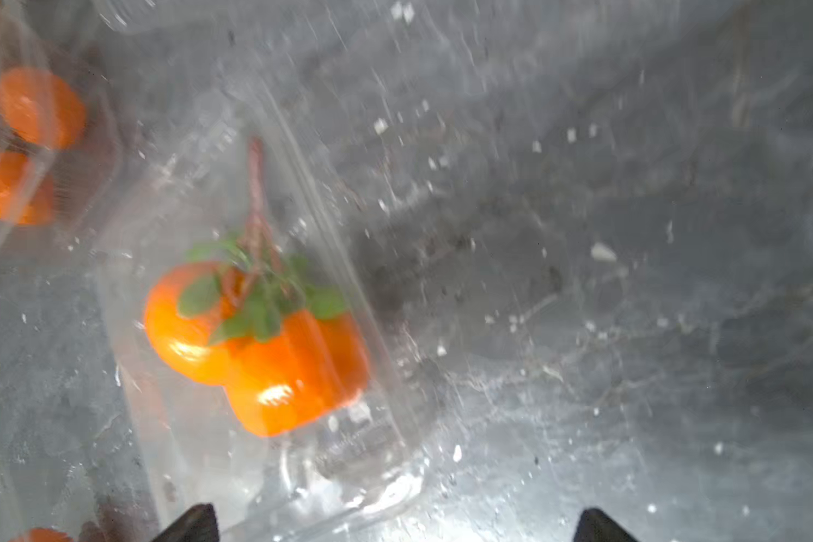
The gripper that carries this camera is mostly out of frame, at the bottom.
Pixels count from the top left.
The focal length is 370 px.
**What direction, left or right, puts the gripper in line with the orange @ (25, 88)?**
Left

**From this vantage point, how far off is the container @ (319, 474)? A rough figure will do. Spell it out.**
Two hundred fourteen millimetres

**Tool tip moves 400 millimetres along its heading. Still short of the orange @ (25, 88) afterwards? Return a boolean.**
False

